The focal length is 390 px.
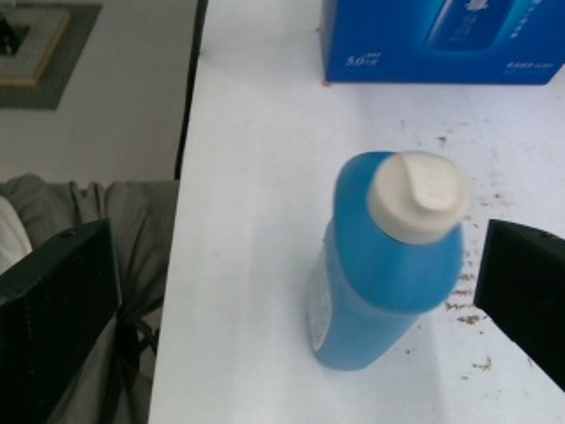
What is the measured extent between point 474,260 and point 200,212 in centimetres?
23.8

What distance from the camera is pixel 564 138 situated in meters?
0.400

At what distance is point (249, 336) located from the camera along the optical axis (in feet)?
0.956

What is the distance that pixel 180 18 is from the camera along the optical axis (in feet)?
4.973

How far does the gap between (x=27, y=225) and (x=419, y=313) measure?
0.430m

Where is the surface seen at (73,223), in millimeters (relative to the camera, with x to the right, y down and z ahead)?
(-244, 13, 432)

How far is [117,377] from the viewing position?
386 millimetres

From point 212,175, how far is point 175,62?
3.918 feet

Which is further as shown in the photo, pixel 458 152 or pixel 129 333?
pixel 129 333

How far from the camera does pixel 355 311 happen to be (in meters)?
0.173

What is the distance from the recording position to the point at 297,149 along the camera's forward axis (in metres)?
0.382

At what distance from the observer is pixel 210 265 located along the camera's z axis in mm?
319

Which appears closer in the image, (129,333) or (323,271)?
(323,271)

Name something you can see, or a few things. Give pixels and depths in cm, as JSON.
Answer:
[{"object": "bottle", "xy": [382, 265], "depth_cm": 14.8}]

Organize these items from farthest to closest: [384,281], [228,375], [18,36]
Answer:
[18,36], [228,375], [384,281]

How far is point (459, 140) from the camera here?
39.5 cm

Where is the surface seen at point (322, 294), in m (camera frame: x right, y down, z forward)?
(0.022, 0.045, 0.214)

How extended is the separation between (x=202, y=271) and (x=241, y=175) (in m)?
0.100
